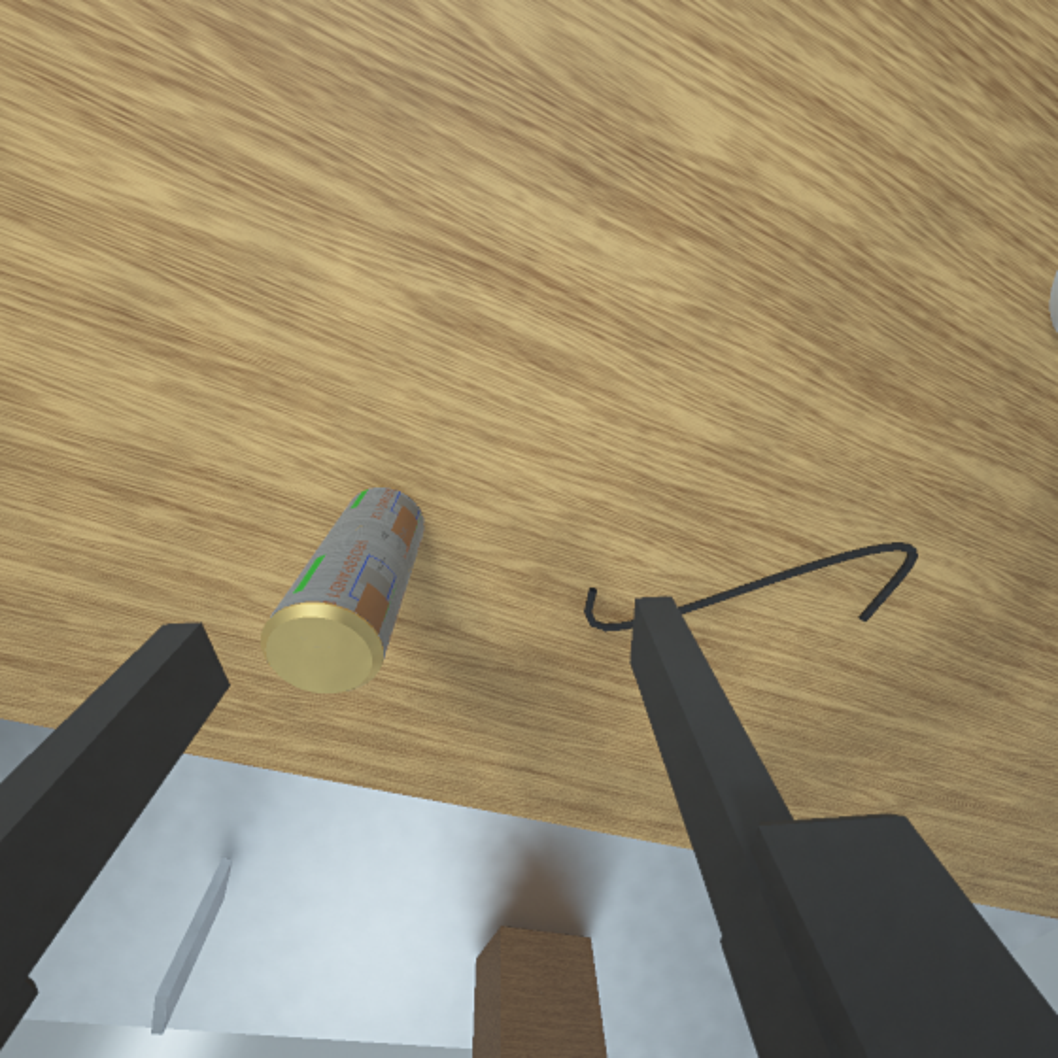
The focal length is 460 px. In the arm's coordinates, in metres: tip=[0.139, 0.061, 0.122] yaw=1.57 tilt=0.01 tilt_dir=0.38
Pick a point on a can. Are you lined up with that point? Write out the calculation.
Can: at (346, 596)
Where the gripper would land: (473, 420)
Error right in the picture ≈ -0.053 m
Error up in the picture ≈ -0.043 m
Picture right, in the arm's axes = (cos(yaw), sin(yaw)) = (cos(1.57), sin(1.57)) = (0.001, 1.000)
Picture up, in the arm's axes = (-sin(yaw), cos(yaw)) = (-1.000, 0.001)
Move = error right × picture right + error up × picture up = -0.053 × (0.001, 1.000) + (-0.043) × (-1.000, 0.001) = (0.043, -0.053) m
Goal = tip + move = (0.139, 0.061) + (0.043, -0.053) = (0.182, 0.008) m
Length of the move = √(0.043² + (-0.053)²) = 0.068 m
Lined up (within 0.02 m)? 0.068 ≥ 0.02, so no
